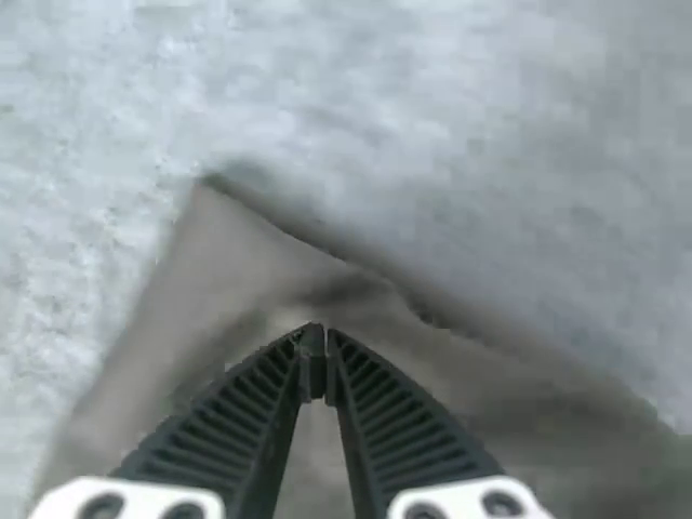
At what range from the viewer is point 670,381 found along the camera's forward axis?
15.8cm

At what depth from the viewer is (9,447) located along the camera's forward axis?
0.507 feet

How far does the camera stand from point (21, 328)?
0.14 metres

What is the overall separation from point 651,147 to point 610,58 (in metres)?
0.03

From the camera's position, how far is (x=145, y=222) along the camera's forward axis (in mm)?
138

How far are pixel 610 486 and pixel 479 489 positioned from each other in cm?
11.2

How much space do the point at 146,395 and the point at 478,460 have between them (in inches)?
4.30

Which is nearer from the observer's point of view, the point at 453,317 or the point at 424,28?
the point at 424,28

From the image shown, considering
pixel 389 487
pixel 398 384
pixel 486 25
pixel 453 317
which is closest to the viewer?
pixel 389 487

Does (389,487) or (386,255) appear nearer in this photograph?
(389,487)

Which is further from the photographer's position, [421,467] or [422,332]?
[422,332]

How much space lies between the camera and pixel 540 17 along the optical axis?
5.05 inches

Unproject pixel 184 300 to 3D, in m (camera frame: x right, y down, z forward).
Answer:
(-0.051, 0.012, 0.144)

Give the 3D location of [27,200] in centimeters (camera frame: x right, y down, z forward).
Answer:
(-9.1, -1.7, 13.5)

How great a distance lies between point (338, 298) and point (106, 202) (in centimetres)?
7.1

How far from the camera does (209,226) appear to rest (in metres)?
0.14

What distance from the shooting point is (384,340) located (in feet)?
0.49

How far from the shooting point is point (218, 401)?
0.10 meters

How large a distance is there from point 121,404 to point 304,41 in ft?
0.40

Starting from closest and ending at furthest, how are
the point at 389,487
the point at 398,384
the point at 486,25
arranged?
the point at 389,487
the point at 398,384
the point at 486,25

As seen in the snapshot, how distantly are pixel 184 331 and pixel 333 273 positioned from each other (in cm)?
4.8

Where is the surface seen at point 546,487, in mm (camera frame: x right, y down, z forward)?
(61, 73, 157)

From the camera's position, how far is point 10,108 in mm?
128
